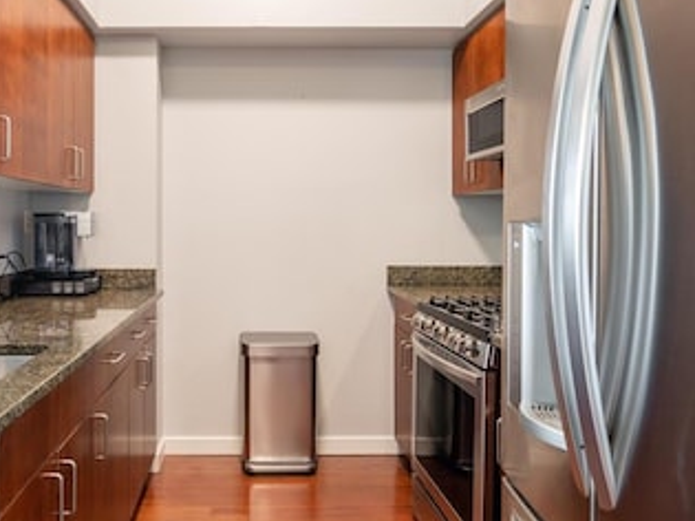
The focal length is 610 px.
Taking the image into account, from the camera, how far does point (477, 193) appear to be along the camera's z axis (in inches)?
128

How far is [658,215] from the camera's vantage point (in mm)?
887

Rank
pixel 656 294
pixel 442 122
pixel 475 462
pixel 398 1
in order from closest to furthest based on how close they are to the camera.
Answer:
pixel 656 294 → pixel 475 462 → pixel 398 1 → pixel 442 122

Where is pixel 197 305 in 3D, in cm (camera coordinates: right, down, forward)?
(-87, 25, 342)

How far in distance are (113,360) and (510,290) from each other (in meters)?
1.39

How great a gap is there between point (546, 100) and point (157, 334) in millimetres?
2594

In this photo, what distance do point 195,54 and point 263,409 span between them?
6.51 feet

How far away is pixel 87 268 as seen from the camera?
3021 mm

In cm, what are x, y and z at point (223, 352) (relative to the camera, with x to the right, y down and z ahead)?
(-72, 51, 346)

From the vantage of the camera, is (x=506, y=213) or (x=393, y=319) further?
(x=393, y=319)

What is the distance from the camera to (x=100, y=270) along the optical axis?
3.04 metres

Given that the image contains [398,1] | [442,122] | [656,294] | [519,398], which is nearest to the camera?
[656,294]

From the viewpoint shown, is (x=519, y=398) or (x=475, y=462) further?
(x=475, y=462)

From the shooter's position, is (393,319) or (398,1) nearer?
(398,1)

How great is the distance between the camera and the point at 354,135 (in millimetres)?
3497

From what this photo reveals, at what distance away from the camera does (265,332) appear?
3.48 meters

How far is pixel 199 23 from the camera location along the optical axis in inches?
113

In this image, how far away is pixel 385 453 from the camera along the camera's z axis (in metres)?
3.62

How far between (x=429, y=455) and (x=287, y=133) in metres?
1.83

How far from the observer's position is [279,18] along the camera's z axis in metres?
2.94

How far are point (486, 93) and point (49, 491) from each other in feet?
7.33

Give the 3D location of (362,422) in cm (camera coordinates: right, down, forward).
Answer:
(6, 91, 361)

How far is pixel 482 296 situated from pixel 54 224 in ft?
6.94
